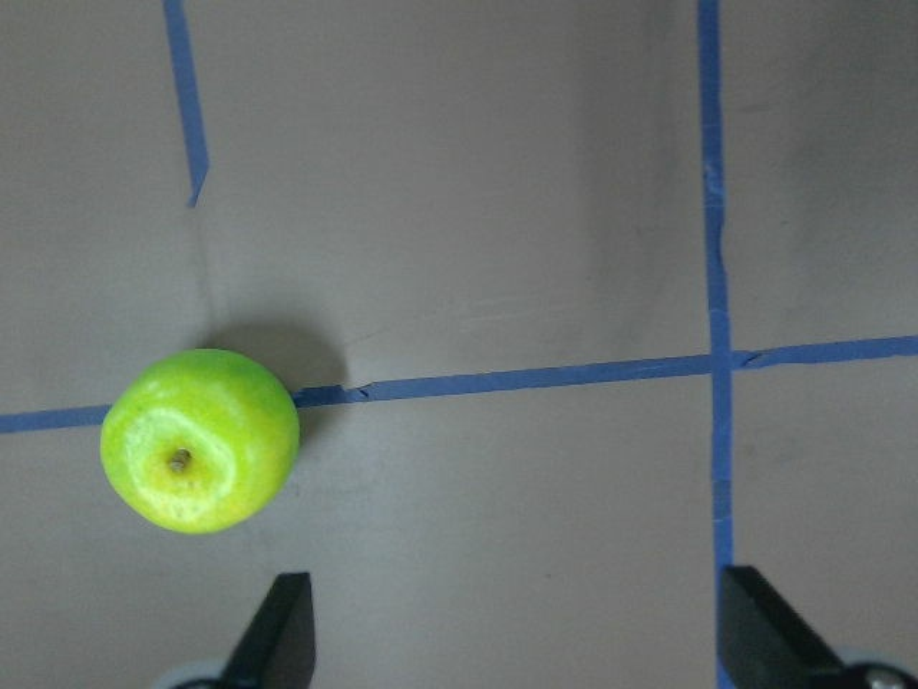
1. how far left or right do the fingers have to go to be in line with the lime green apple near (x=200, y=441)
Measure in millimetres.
Left: 122 mm
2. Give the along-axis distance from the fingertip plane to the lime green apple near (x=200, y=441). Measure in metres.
0.121 m
